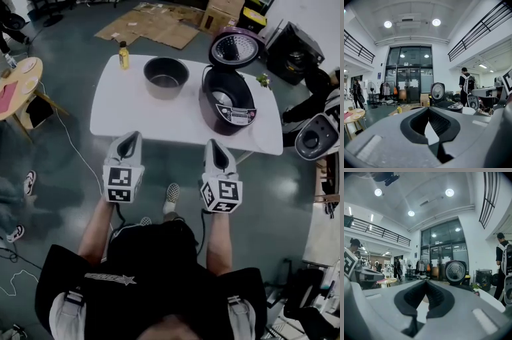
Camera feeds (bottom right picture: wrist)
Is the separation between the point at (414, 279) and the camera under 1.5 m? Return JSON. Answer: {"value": false}
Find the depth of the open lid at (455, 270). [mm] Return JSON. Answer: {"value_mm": 515}
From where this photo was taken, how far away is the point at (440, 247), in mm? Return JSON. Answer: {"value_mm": 3400}
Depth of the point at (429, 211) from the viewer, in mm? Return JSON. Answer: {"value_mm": 2973}
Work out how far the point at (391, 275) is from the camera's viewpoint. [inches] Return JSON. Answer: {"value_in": 47}
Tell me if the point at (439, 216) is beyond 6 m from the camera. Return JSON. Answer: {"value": false}
